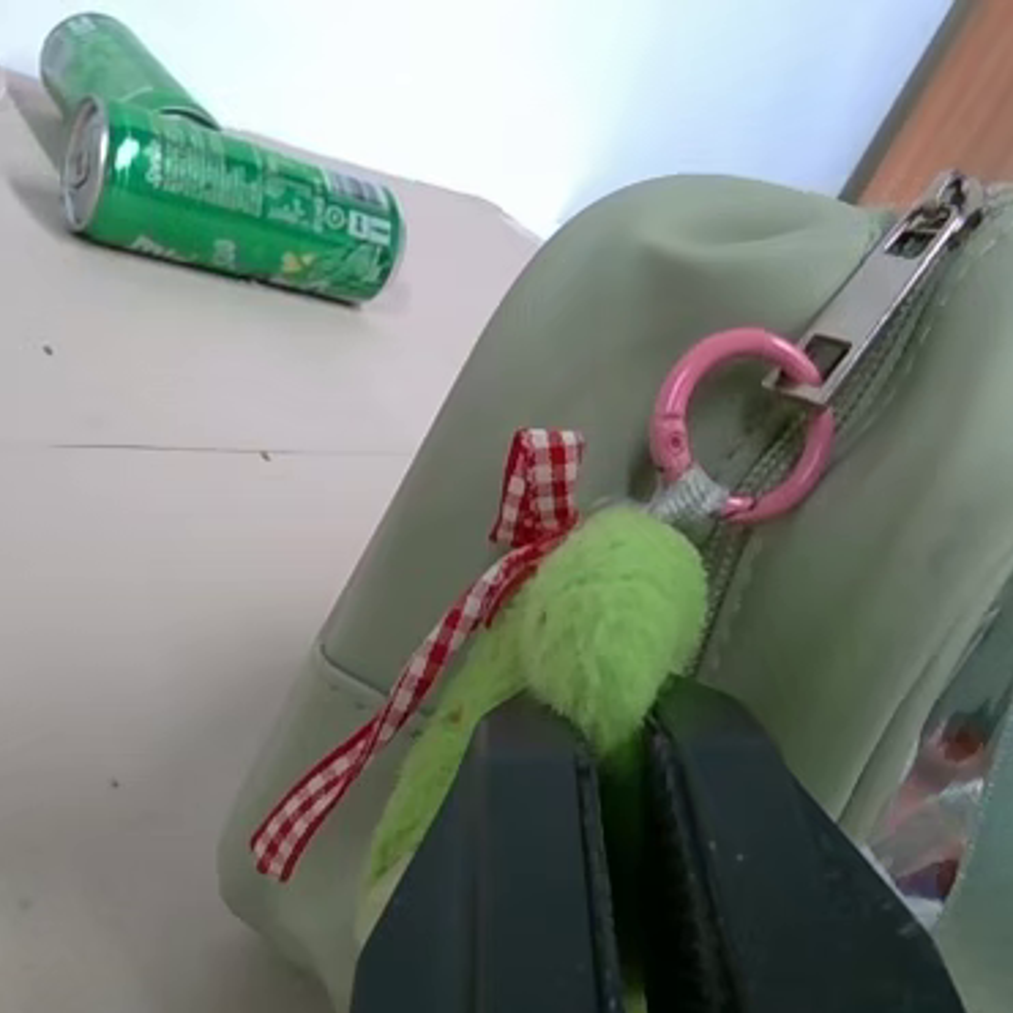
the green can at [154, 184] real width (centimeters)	5.3
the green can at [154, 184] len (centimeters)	14.6
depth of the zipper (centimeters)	11.8
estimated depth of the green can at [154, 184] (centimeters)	41.5
